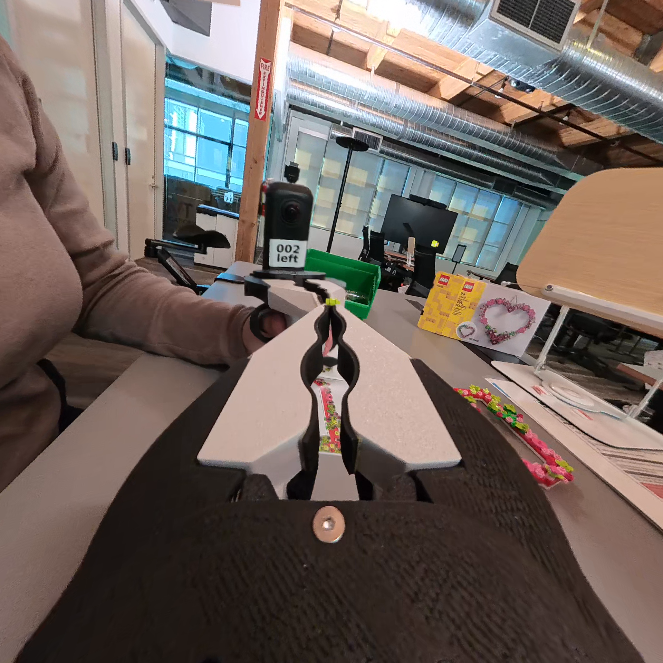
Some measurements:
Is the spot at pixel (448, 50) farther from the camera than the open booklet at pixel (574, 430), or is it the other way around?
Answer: Out of the spot at pixel (448, 50) and the open booklet at pixel (574, 430), the one further from the camera is the spot at pixel (448, 50).
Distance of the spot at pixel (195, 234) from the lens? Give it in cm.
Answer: The depth of the spot at pixel (195, 234) is 60.7 cm.
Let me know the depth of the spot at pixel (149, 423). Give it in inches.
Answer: The spot at pixel (149, 423) has a depth from the camera of 8.9 in.
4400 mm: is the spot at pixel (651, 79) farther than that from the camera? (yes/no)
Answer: no
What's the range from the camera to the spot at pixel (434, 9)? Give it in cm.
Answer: The spot at pixel (434, 9) is at a depth of 209.0 cm.
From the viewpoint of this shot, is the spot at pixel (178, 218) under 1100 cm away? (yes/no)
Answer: yes
